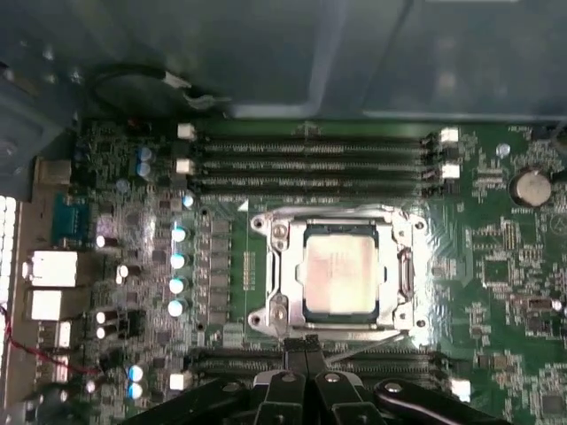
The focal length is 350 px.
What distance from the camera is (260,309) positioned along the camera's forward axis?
0.659 feet

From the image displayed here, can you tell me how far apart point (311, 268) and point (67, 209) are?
144 mm

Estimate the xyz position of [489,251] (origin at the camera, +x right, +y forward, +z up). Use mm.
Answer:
(122, 205, -21)

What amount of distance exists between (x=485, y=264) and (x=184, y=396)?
18.1 cm

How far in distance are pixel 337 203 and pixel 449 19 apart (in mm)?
107

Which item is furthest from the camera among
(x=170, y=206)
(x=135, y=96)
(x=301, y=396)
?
(x=170, y=206)

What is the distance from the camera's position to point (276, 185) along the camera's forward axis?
207 mm

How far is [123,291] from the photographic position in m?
0.203

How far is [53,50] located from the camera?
143 millimetres

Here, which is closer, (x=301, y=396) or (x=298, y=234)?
(x=301, y=396)

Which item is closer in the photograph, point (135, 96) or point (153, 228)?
point (135, 96)

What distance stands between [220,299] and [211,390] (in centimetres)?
9.2

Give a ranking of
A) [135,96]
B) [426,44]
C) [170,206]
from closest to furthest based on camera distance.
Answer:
[426,44] < [135,96] < [170,206]

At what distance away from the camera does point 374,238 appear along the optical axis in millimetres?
199

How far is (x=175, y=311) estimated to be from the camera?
19.4cm

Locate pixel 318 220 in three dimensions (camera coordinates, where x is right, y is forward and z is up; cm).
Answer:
(2.1, 20.2, -0.3)

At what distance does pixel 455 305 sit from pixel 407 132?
105 millimetres

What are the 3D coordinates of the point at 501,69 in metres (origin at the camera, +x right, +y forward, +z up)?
(0.098, 0.154, 0.065)

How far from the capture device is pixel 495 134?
21.2 cm

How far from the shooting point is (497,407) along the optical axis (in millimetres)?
196

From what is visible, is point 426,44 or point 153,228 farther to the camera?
point 153,228

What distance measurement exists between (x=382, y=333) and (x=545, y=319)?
95mm

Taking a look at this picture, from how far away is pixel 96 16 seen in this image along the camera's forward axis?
12.6 cm
